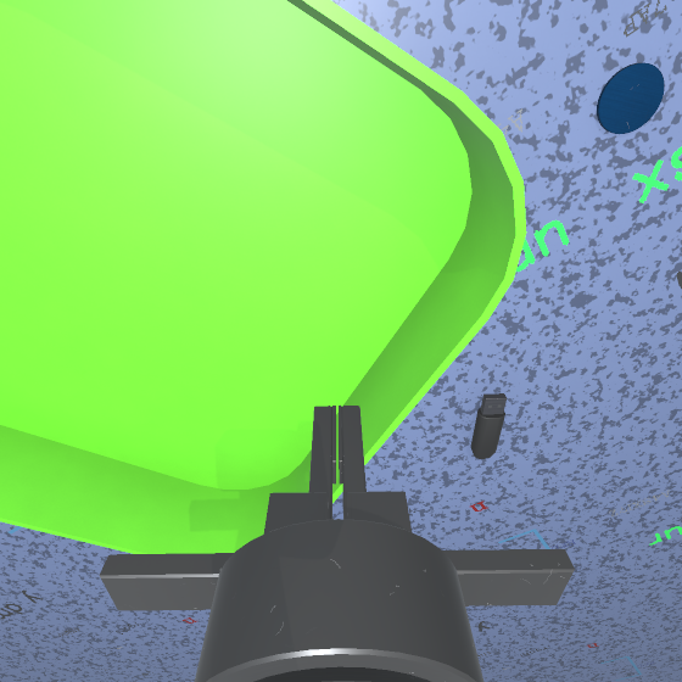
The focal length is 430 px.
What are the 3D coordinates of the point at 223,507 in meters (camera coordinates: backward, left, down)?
(-0.273, 0.075, 0.106)

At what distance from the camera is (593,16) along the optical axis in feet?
0.49

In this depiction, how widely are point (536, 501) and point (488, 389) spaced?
117mm

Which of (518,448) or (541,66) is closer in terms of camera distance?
(541,66)

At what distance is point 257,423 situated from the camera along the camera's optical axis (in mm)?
251

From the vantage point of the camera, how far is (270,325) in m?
0.21

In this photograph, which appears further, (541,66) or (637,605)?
(637,605)

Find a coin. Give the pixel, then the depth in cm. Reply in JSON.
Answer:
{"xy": [630, 98], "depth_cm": 16.3}

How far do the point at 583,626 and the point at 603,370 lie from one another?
0.33m

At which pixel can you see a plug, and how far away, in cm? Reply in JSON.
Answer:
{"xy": [488, 425], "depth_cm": 24.7}

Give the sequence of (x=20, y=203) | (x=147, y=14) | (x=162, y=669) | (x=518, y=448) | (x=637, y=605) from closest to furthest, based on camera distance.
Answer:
1. (x=147, y=14)
2. (x=20, y=203)
3. (x=518, y=448)
4. (x=637, y=605)
5. (x=162, y=669)

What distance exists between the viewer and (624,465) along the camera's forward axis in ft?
0.93

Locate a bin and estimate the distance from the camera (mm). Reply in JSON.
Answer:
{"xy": [224, 256], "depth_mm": 193}

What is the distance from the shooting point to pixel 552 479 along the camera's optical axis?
290 millimetres

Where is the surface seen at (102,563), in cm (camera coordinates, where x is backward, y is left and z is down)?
(-33.4, 18.5, 17.3)

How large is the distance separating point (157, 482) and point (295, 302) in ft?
0.50

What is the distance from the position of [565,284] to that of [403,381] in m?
0.10

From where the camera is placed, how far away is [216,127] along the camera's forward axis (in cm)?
16.4

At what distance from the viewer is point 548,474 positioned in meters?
0.29

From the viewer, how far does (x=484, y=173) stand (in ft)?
0.51
